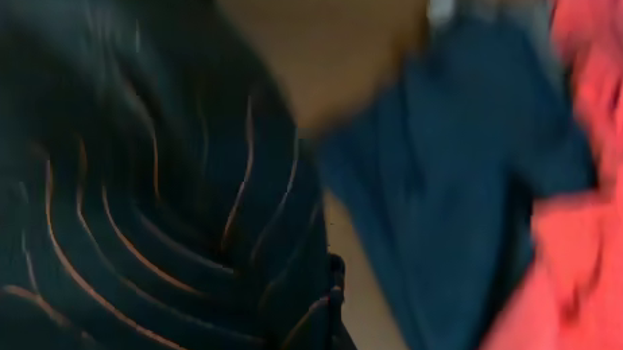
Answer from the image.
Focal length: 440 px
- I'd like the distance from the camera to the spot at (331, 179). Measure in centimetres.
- about 39.3 centimetres
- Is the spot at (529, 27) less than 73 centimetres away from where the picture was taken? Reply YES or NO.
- YES
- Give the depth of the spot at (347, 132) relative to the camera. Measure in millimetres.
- about 401 millimetres
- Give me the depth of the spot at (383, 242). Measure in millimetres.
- about 380 millimetres
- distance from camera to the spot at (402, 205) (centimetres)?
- about 37.7 centimetres
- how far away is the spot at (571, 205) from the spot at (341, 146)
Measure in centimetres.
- about 20.0 centimetres
